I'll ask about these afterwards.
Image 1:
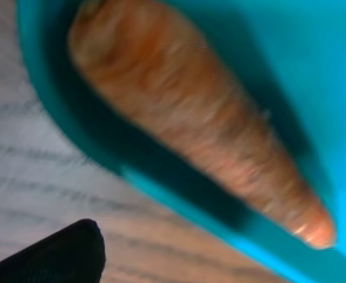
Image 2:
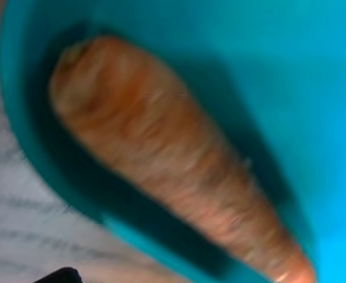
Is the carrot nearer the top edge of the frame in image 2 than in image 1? no
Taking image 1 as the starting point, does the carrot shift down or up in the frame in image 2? down
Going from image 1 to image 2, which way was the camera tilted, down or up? up
